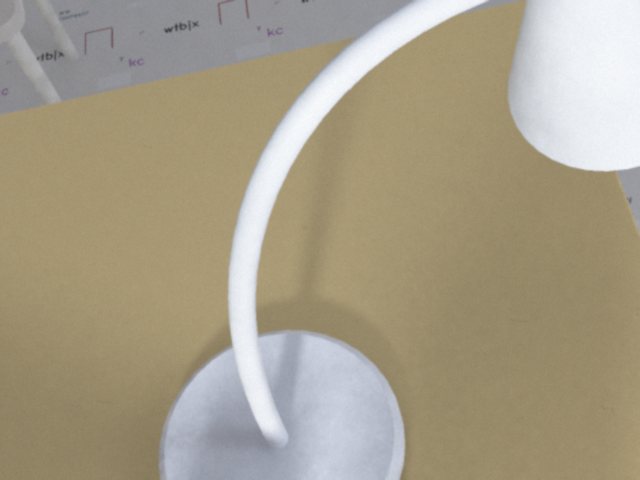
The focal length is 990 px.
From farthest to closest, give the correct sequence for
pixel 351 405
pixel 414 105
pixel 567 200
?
pixel 414 105, pixel 567 200, pixel 351 405

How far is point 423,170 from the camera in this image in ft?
2.29

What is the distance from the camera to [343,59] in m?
0.38

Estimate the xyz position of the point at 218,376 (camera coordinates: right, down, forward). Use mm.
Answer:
(-64, 86, 621)

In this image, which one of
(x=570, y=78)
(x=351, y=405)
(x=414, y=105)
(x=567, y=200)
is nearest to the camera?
(x=570, y=78)

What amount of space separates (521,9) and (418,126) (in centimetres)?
13.4

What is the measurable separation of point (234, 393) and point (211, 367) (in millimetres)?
25

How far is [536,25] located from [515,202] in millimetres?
262

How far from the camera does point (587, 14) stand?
1.306 ft

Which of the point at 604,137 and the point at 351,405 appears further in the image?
the point at 351,405

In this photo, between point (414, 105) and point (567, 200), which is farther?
point (414, 105)

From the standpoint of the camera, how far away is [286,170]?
0.40m

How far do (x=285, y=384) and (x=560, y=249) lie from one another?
0.20 meters

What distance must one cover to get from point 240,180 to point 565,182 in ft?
0.76

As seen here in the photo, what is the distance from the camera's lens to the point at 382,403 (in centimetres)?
59.2

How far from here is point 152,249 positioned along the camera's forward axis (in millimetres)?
704

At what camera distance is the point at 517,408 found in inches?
23.44

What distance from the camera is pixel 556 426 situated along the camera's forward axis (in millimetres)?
585

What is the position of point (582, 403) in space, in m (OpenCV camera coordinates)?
(0.157, 0.097, 0.590)

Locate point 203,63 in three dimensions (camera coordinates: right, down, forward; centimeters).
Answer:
(-24.1, -36.5, 204.4)

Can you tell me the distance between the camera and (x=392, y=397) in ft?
1.96

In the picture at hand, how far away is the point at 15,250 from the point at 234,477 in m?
0.26
